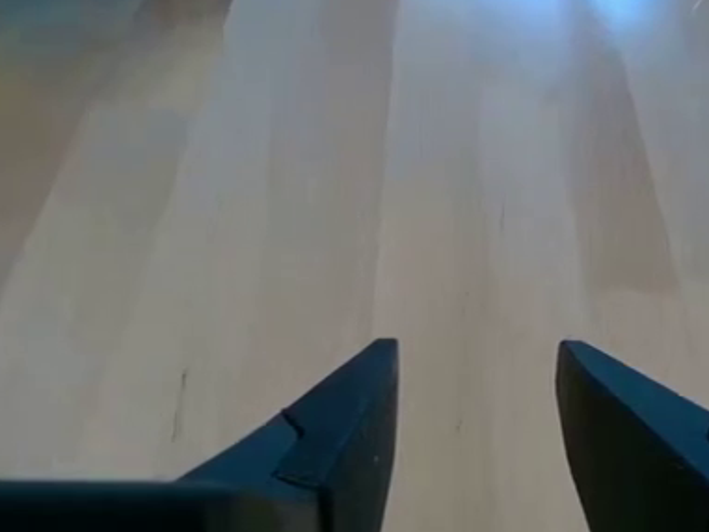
Query: Estimate the distance between the camera and point (319, 393). Round it.
Result: Approx. 0.08 meters
Query: Nearer to camera: point (207, 287), or point (672, 164)?
Result: Point (207, 287)
Query: point (551, 129) or point (19, 352) nearer to camera
Result: Point (19, 352)
Query: Camera-to-point (596, 456) range? Round it.
Result: Approx. 0.08 meters
Query: I'd like the distance from the camera to point (371, 462). Round it.
Result: Approx. 0.08 meters
Query: Using depth, how far is point (371, 462) from point (207, 287)? Round it.
Result: Approx. 0.18 meters
Query: Distance of point (319, 393) relative to point (596, 456)? Round it.
Result: Approx. 0.04 meters
Query: I need the actual distance from point (672, 164) to point (19, 352), not the on-screen one. Round it.
Result: Approx. 0.31 meters
